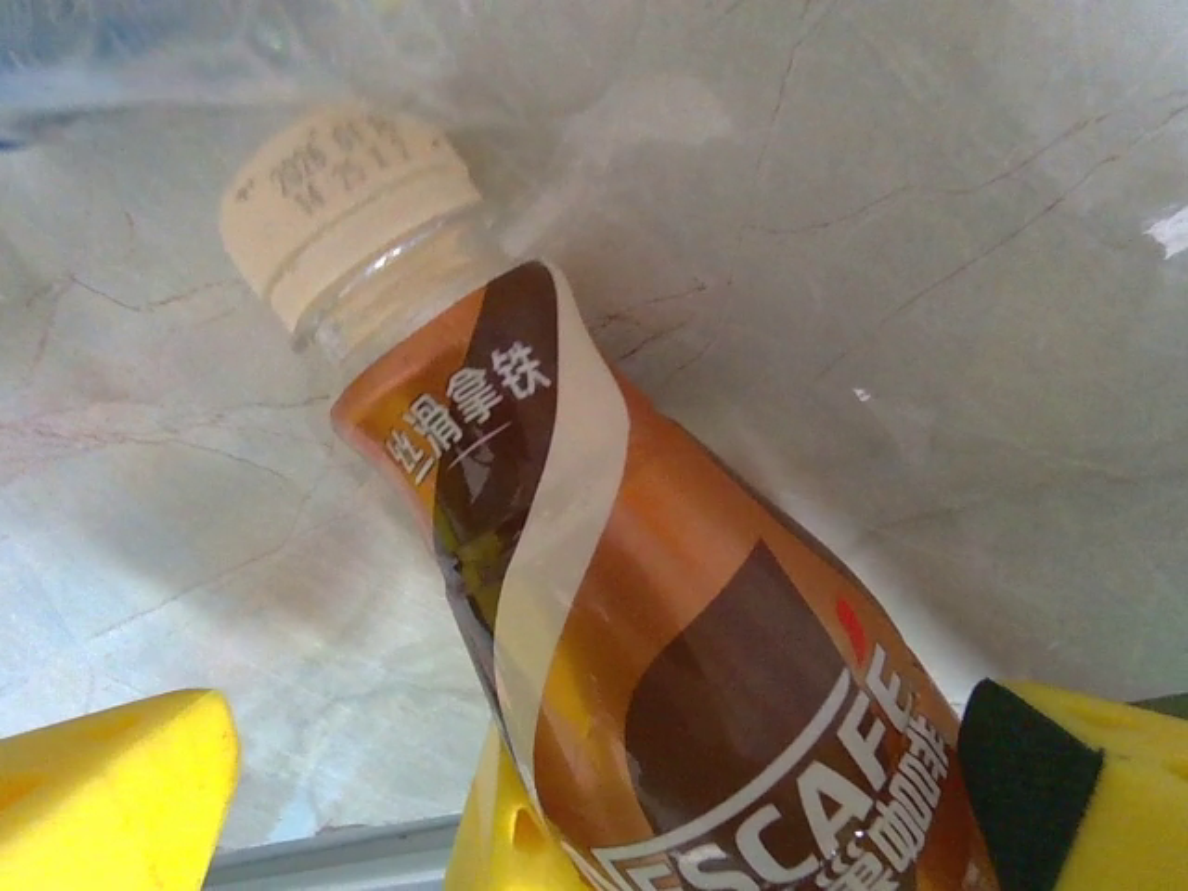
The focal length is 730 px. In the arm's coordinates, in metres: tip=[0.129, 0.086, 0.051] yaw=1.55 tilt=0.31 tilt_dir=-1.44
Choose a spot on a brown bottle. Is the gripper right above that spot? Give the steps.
Brown bottle: at (719, 715)
Where the gripper would land: (671, 527)
Gap right in the picture ≈ 0.016 m
Gap up in the picture ≈ 0.011 m, after correcting for the viewing angle (in raw pixels, the point is below the landing spot)
Picture right, in the arm's axes = (cos(yaw), sin(yaw)) = (cos(1.55), sin(1.55)) = (0.021, 1.000)
Picture up, in the arm's axes = (-sin(yaw), cos(yaw)) = (-1.000, 0.021)
Move = gap right × picture right + gap up × picture up = 0.016 × (0.021, 1.000) + 0.011 × (-1.000, 0.021) = (-0.011, 0.016) m
Target = tip + move = (0.129, 0.086) + (-0.011, 0.016) = (0.118, 0.102) m
Length of the move = √((-0.011)² + 0.016²) = 0.019 m
Lined up (within 0.02 m)? 0.019 < 0.02, so yes
